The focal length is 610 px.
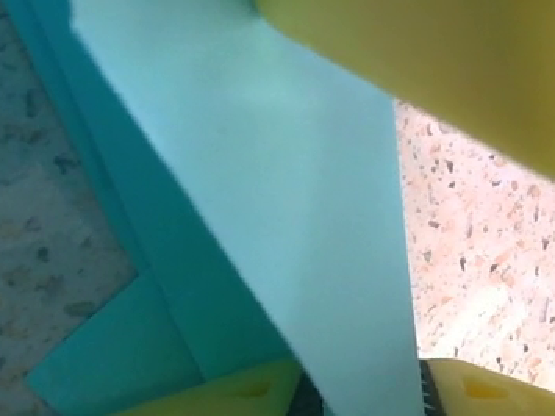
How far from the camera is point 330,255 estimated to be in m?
0.068

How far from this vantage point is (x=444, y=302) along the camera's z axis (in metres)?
0.111

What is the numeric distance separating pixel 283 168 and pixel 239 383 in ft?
0.109

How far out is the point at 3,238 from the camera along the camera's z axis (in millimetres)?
74

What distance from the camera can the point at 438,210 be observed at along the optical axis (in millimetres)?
107

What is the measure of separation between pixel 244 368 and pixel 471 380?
3.3 cm

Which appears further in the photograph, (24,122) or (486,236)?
(486,236)

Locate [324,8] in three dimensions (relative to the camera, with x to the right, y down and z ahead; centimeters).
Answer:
(0.3, -1.5, 4.4)

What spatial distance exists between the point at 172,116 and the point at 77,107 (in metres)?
0.023

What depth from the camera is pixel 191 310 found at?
0.284 feet

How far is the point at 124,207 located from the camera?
80mm

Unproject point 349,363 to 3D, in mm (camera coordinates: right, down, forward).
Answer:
(8, 18, 72)

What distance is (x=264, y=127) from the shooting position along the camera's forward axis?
0.198 feet

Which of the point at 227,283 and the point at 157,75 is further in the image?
the point at 227,283

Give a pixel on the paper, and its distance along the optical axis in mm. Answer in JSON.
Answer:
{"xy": [250, 147], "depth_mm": 60}

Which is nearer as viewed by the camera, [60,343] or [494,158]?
[60,343]

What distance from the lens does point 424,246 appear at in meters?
0.106
